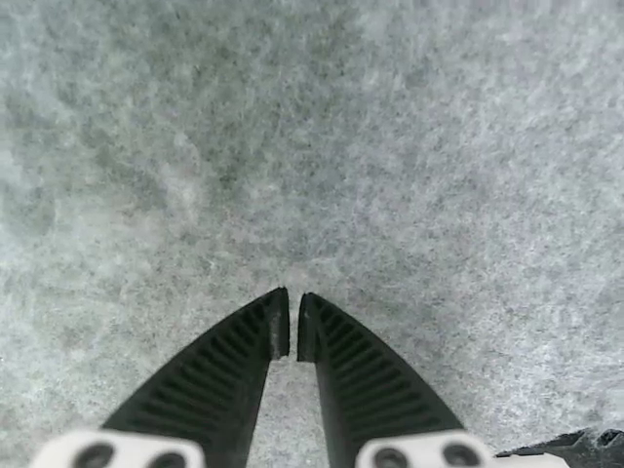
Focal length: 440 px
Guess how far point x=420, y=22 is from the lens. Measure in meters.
0.123 m.
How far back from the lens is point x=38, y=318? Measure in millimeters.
179 mm.
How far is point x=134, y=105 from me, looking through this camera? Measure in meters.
0.138 m.
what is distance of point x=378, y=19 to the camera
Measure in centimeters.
12.3 cm.
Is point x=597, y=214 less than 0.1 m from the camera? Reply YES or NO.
NO.
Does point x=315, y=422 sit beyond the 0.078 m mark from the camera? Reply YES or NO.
YES.
